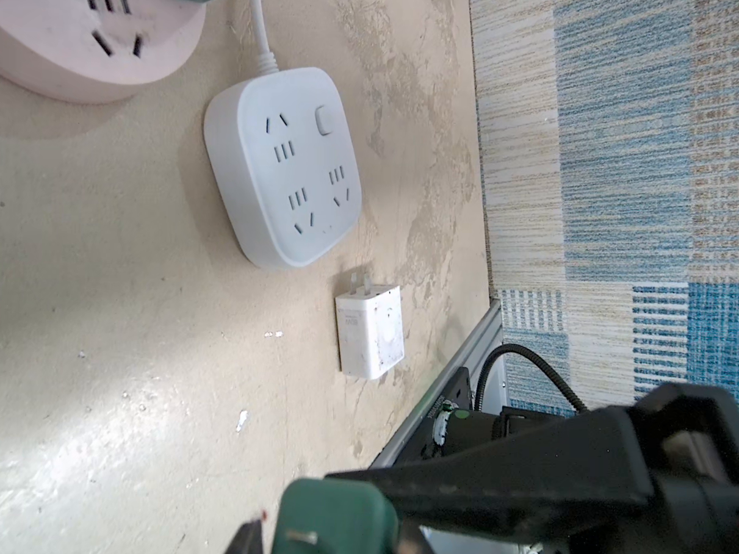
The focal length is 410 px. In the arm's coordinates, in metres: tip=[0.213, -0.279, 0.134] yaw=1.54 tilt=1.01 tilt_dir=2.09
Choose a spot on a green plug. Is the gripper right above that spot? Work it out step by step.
Green plug: pixel (334, 519)
Going straight down, the gripper lands at: (321, 498)
Gap right in the picture ≈ 0.000 m
Gap up in the picture ≈ -0.003 m
Picture right, in the arm's axes = (cos(yaw), sin(yaw)) = (cos(1.54), sin(1.54)) = (0.031, 1.000)
Picture up, in the arm's axes = (-sin(yaw), cos(yaw)) = (-1.000, 0.031)
Move = gap right × picture right + gap up × picture up = 0.000 × (0.031, 1.000) + (-0.003) × (-1.000, 0.031) = (0.003, 0.000) m
Goal = tip + move = (0.213, -0.279) + (0.003, 0.000) = (0.216, -0.279) m
Distance to move = √(0.003² + 0.000²) = 0.003 m
Lined up (within 0.02 m)? 0.003 < 0.02, so yes
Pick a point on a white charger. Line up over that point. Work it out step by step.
White charger: pixel (371, 330)
Going straight down, the gripper lands at: (321, 498)
Gap right in the picture ≈ 0.177 m
Gap up in the picture ≈ 0.005 m
Picture right, in the arm's axes = (cos(yaw), sin(yaw)) = (cos(1.54), sin(1.54)) = (0.031, 1.000)
Picture up, in the arm's axes = (-sin(yaw), cos(yaw)) = (-1.000, 0.031)
Move = gap right × picture right + gap up × picture up = 0.177 × (0.031, 1.000) + 0.005 × (-1.000, 0.031) = (0.000, 0.177) m
Goal = tip + move = (0.213, -0.279) + (0.000, 0.177) = (0.213, -0.102) m
Distance to move = √(0.000² + 0.177²) = 0.177 m
Lined up already (within 0.02 m)? 0.177 ≥ 0.02, so no
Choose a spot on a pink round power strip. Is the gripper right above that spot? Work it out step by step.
Pink round power strip: pixel (35, 25)
Going straight down, the gripper lands at: (321, 498)
Gap right in the picture ≈ -0.025 m
Gap up in the picture ≈ 0.121 m
Picture right, in the arm's axes = (cos(yaw), sin(yaw)) = (cos(1.54), sin(1.54)) = (0.031, 1.000)
Picture up, in the arm's axes = (-sin(yaw), cos(yaw)) = (-1.000, 0.031)
Move = gap right × picture right + gap up × picture up = -0.025 × (0.031, 1.000) + 0.121 × (-1.000, 0.031) = (-0.122, -0.021) m
Goal = tip + move = (0.213, -0.279) + (-0.122, -0.021) = (0.091, -0.300) m
Distance to move = √((-0.122)² + (-0.021)²) = 0.124 m
Lined up (within 0.02 m)? 0.124 ≥ 0.02, so no
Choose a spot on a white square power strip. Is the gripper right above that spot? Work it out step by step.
White square power strip: pixel (282, 165)
Going straight down, the gripper lands at: (321, 498)
Gap right in the picture ≈ 0.088 m (measured parallel to the ground, though from here the point appears left of the landing spot)
Gap up in the picture ≈ 0.100 m
Picture right, in the arm's axes = (cos(yaw), sin(yaw)) = (cos(1.54), sin(1.54)) = (0.031, 1.000)
Picture up, in the arm's axes = (-sin(yaw), cos(yaw)) = (-1.000, 0.031)
Move = gap right × picture right + gap up × picture up = 0.088 × (0.031, 1.000) + 0.100 × (-1.000, 0.031) = (-0.097, 0.091) m
Goal = tip + move = (0.213, -0.279) + (-0.097, 0.091) = (0.116, -0.188) m
Distance to move = √((-0.097)² + 0.091²) = 0.133 m
Lined up (within 0.02 m)? 0.133 ≥ 0.02, so no
